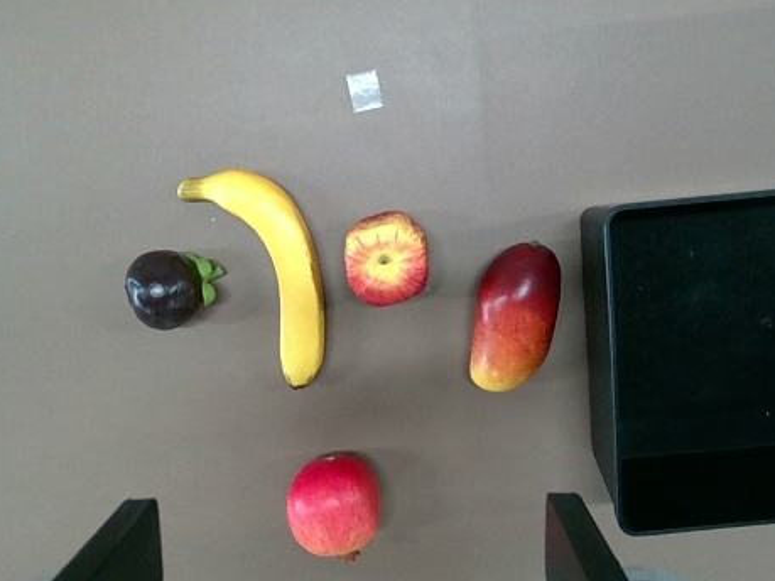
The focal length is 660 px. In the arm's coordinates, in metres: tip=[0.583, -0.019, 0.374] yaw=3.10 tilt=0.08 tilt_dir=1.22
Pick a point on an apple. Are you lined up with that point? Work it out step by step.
Apple: pixel (387, 240)
Where the gripper would land: (395, 277)
Gap right in the image ≈ -0.005 m
Gap up in the image ≈ 0.027 m
Image right, in the arm's axes = (cos(yaw), sin(yaw)) = (cos(3.10), sin(3.10)) = (-0.999, 0.042)
Image up, in the arm's axes = (-sin(yaw), cos(yaw)) = (-0.042, -0.999)
Move = gap right · image right + gap up · image up = -0.005 · (-0.999, 0.042) + 0.027 · (-0.042, -0.999) = (0.004, -0.027) m
New position = tip + move = (0.583, -0.019) + (0.004, -0.027) = (0.587, -0.046) m
Distance to move = √(0.004² + (-0.027)²) = 0.027 m
Lined up (within 0.02 m)? 0.027 ≥ 0.02, so no
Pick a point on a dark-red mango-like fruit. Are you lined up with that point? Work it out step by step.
Dark-red mango-like fruit: pixel (519, 291)
Where the gripper would land: (395, 277)
Gap right in the image ≈ 0.092 m
Gap up in the image ≈ -0.014 m
Image right, in the arm's axes = (cos(yaw), sin(yaw)) = (cos(3.10), sin(3.10)) = (-0.999, 0.042)
Image up, in the arm's axes = (-sin(yaw), cos(yaw)) = (-0.042, -0.999)
Move = gap right · image right + gap up · image up = 0.092 · (-0.999, 0.042) + (-0.014) · (-0.042, -0.999) = (-0.091, 0.018) m
New position = tip + move = (0.583, -0.019) + (-0.091, 0.018) = (0.492, -0.001) m
Distance to move = √((-0.091)² + 0.018²) = 0.093 m
Lined up (within 0.02 m)? 0.093 ≥ 0.02, so no
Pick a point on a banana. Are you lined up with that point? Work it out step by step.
Banana: pixel (249, 196)
Where the gripper would land: (395, 277)
Gap right in the image ≈ -0.112 m
Gap up in the image ≈ 0.059 m
Image right, in the arm's axes = (cos(yaw), sin(yaw)) = (cos(3.10), sin(3.10)) = (-0.999, 0.042)
Image up, in the arm's axes = (-sin(yaw), cos(yaw)) = (-0.042, -0.999)
Move = gap right · image right + gap up · image up = -0.112 · (-0.999, 0.042) + 0.059 · (-0.042, -0.999) = (0.109, -0.064) m
New position = tip + move = (0.583, -0.019) + (0.109, -0.064) = (0.692, -0.083) m
Distance to move = √(0.109² + (-0.064)²) = 0.126 m
Lined up (within 0.02 m)? 0.126 ≥ 0.02, so no
